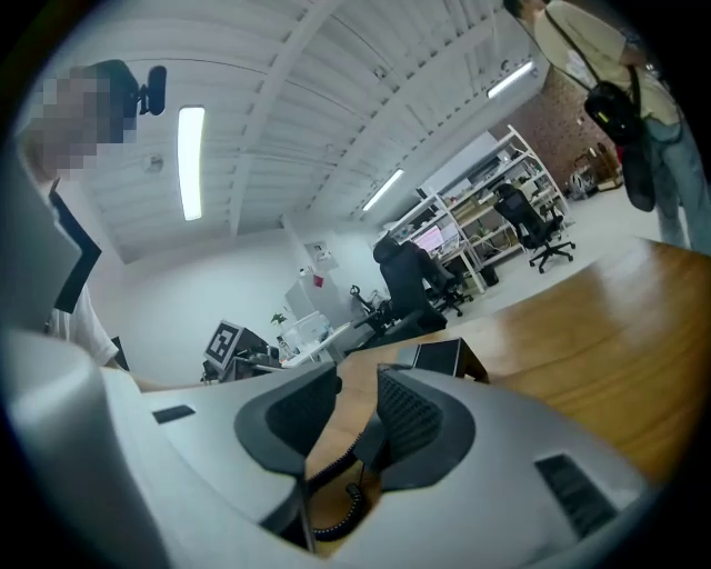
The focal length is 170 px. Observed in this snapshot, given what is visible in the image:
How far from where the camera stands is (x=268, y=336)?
208.7 centimetres

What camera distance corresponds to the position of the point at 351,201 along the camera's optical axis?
12.522 ft

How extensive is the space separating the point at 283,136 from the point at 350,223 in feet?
9.016

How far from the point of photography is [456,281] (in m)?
2.142

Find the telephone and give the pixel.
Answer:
(444, 357)

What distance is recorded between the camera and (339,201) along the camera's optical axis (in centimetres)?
353.0

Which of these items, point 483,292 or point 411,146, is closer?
point 483,292

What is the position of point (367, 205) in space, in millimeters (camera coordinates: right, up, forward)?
(247, 1615, 3396)

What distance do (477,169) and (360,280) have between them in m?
3.209

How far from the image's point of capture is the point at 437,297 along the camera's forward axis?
2095 mm

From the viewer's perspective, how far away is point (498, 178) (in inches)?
91.29

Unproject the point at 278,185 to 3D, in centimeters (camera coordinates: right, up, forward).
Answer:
(-115.8, 143.5, 218.8)

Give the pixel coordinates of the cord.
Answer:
(334, 533)

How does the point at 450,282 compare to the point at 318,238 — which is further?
the point at 318,238

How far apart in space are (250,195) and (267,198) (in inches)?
11.79

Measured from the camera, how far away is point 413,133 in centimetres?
244.1

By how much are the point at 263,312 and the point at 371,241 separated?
10.200ft

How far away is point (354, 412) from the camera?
330 mm

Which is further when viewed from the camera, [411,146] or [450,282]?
[411,146]
